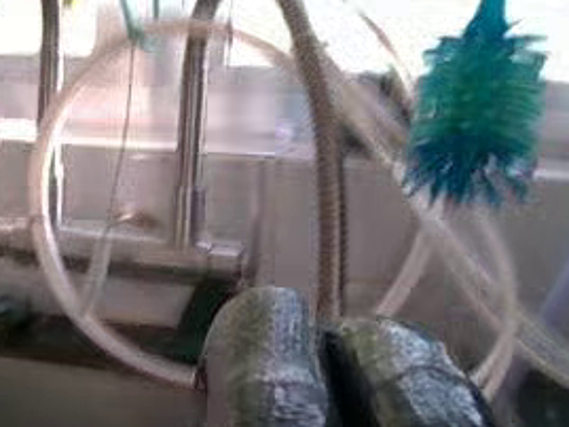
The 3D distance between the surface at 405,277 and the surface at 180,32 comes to 8 in.
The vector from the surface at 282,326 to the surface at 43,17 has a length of 19 in.
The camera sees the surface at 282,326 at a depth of 3 in.
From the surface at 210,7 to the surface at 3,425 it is 12 in.
